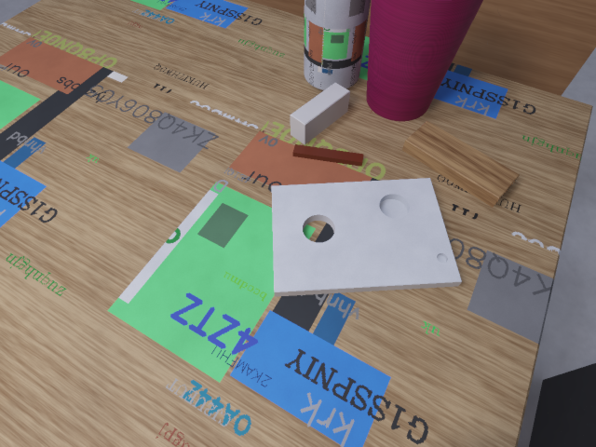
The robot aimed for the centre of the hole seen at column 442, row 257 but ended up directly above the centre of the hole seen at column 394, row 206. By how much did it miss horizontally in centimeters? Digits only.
6.2
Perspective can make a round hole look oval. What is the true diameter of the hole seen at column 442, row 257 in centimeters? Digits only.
0.9
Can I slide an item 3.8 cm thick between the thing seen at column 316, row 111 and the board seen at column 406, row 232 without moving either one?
Yes
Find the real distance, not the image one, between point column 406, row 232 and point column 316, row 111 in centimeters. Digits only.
15.2
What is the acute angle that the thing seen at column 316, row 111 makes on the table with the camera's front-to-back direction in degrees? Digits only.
45
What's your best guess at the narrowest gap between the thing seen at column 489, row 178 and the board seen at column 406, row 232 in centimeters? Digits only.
1.8
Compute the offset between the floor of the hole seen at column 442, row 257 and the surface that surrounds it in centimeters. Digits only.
0.4
